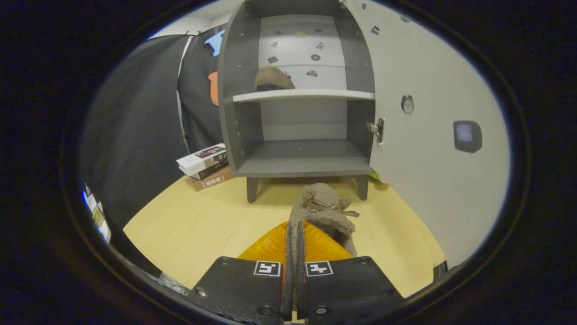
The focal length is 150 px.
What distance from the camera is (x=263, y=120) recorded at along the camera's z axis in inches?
21.66

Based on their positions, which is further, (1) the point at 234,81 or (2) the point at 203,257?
(1) the point at 234,81

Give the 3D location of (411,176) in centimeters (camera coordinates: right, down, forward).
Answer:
(20.0, 2.4, 18.2)

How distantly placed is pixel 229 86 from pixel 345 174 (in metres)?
0.378

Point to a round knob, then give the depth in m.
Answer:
[407,104], 0.160 m

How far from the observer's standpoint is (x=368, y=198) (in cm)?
39.0

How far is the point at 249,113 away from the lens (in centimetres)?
42.7

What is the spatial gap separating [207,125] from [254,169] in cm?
71.9

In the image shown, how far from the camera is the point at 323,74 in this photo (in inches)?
18.17

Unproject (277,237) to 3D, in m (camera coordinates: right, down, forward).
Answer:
(-0.013, 0.072, 0.110)

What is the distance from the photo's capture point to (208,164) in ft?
1.679

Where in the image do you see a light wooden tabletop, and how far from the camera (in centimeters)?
[198,221], 32.2 centimeters

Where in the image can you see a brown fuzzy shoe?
(325, 208)

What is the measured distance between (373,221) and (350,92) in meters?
0.368

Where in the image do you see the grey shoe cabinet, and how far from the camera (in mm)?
(299, 164), 364 mm

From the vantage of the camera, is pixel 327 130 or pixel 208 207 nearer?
pixel 208 207

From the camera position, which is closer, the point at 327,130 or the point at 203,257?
the point at 203,257

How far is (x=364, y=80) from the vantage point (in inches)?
11.66

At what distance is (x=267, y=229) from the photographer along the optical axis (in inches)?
12.51

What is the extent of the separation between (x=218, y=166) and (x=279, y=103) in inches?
15.13

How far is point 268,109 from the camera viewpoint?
0.526m
